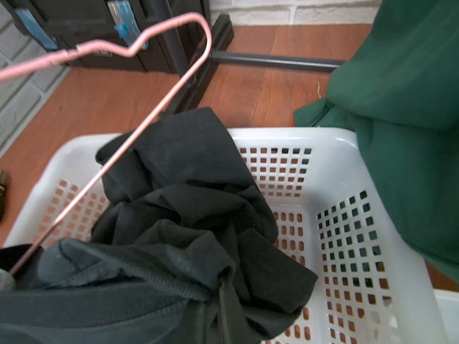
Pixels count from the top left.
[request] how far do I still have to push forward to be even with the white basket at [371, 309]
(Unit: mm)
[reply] 27 mm ahead.
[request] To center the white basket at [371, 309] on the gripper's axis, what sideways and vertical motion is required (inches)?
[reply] Move 4.6 in right and 2.4 in down.
